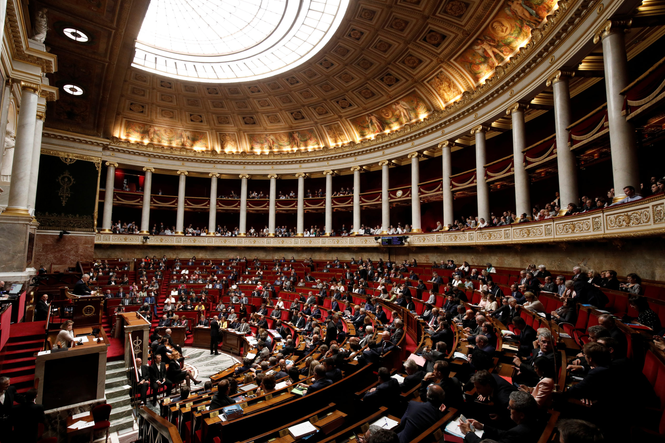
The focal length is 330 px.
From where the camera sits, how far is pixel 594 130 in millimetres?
10794

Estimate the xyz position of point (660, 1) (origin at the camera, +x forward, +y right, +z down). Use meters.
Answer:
(9.55, 9.40, -6.31)

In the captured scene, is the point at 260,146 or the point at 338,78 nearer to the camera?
the point at 338,78

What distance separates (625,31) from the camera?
10.6 metres

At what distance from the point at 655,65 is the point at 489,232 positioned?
8397mm

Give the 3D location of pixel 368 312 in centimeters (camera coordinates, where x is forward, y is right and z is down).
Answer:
(1109, 121, 304)

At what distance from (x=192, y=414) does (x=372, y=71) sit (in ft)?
70.1

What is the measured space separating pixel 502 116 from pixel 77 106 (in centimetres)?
2583

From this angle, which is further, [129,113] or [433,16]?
[129,113]

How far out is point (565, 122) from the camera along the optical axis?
12482 mm

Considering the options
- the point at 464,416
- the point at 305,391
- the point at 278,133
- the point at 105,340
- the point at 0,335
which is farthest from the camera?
the point at 278,133

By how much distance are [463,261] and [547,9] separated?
11.4 meters

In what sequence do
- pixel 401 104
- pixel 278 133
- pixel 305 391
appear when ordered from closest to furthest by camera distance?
1. pixel 305 391
2. pixel 401 104
3. pixel 278 133

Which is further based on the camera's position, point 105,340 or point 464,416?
point 105,340

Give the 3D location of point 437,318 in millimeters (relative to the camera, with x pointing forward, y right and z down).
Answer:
(7981, 2521, 2324)

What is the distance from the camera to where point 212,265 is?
24714 millimetres

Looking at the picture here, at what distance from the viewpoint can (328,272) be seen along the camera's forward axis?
21465 mm

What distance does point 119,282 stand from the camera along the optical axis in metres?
18.3

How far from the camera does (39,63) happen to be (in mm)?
11969

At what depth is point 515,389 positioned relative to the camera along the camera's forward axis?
3666mm

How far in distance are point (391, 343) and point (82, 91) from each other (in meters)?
23.2

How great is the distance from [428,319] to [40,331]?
10620 mm

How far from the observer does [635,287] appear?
6255 mm
